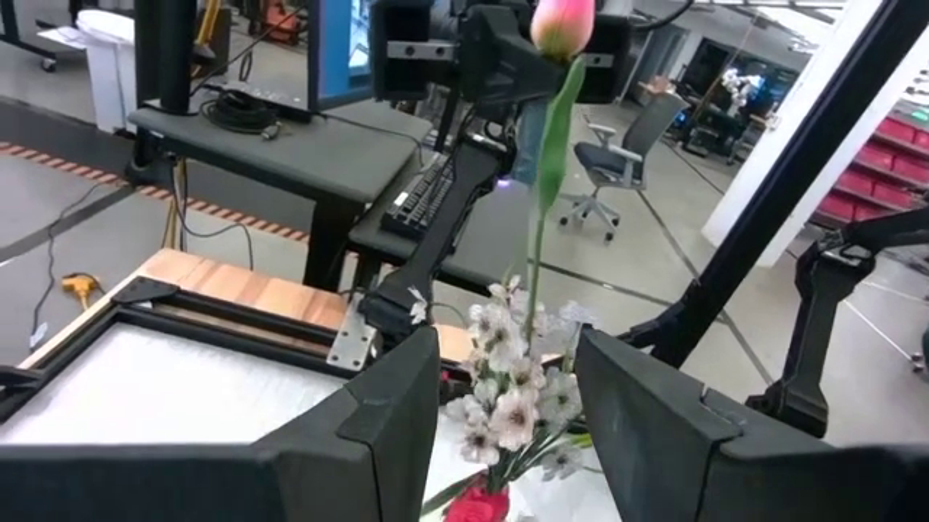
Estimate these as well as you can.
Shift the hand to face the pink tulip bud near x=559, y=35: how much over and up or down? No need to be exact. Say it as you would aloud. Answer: thirty-seven millimetres to the right / eighty-five millimetres up
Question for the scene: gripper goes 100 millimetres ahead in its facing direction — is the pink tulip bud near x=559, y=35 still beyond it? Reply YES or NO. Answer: YES
